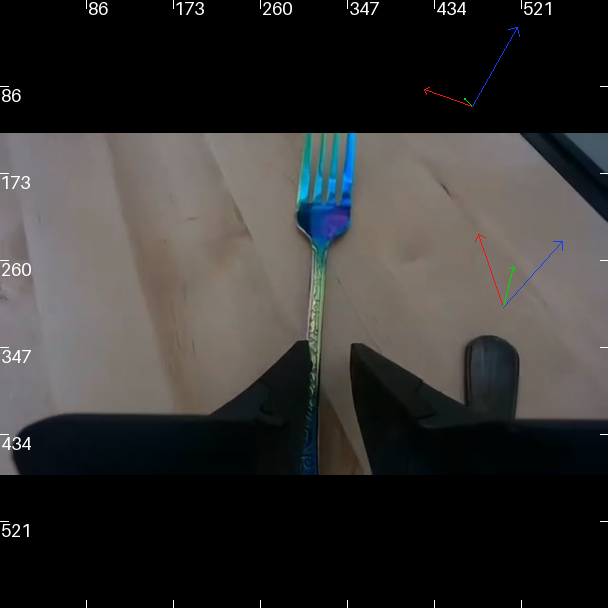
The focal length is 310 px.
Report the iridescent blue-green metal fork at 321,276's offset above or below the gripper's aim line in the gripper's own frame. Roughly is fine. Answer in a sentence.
Viewed through the wrist-mounted camera, the iridescent blue-green metal fork at 321,276 is displaced vertically from the gripper's boresight by 3 centimetres up.
